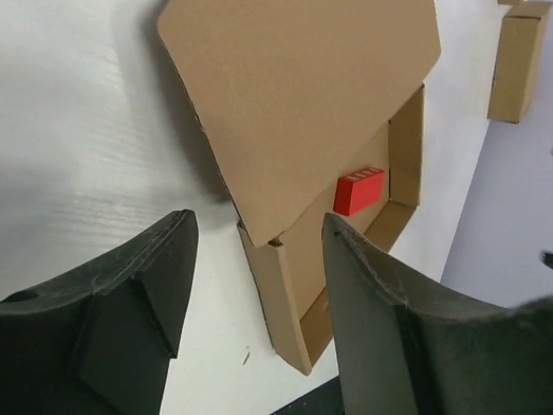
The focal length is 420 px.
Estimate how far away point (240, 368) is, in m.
0.28
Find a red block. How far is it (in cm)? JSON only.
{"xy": [358, 188], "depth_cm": 32.3}
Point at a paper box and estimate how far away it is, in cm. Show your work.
Position in the image: (526, 22)
Edge pixels: (505, 121), (529, 2)
Span in the image = sqrt((529 - 505)^2 + (121 - 2)^2) = 121 px
Physical span ≈ 19.3 cm
Distance = focal length * physical span / span in the image = 420 * 19.3 / 121 = 67.0 cm
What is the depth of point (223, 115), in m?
0.17
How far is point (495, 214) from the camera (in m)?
0.78
